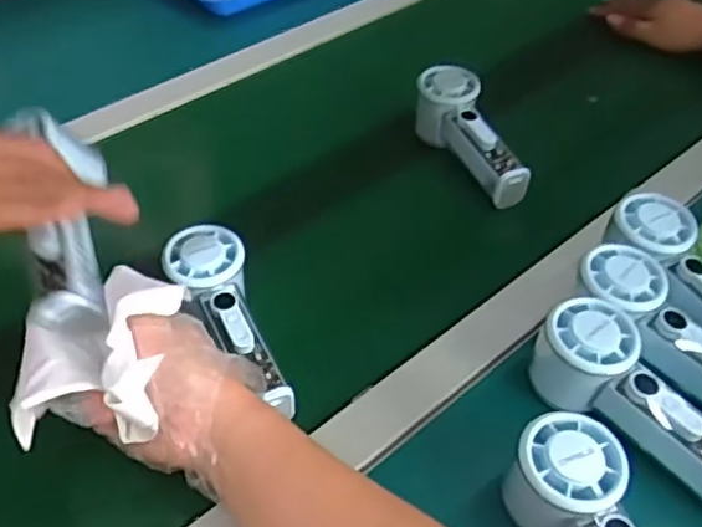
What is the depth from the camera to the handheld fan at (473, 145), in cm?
66.4
